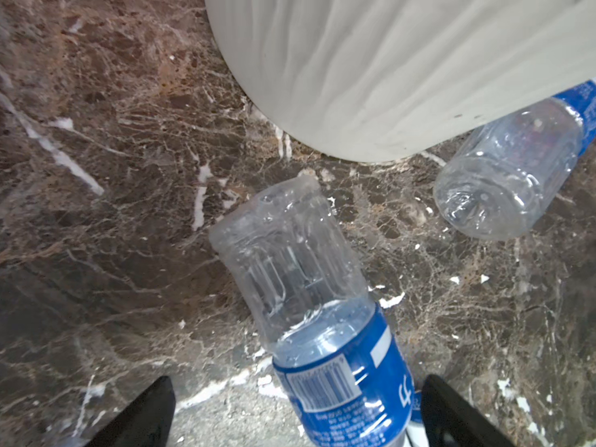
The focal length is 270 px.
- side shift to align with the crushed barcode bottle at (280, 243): Left by 0.5 cm
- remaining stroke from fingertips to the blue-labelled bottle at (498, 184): 9.2 cm
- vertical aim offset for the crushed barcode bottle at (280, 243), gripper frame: Up by 3.1 cm
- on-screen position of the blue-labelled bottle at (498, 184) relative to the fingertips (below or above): Above
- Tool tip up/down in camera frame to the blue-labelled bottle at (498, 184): Up
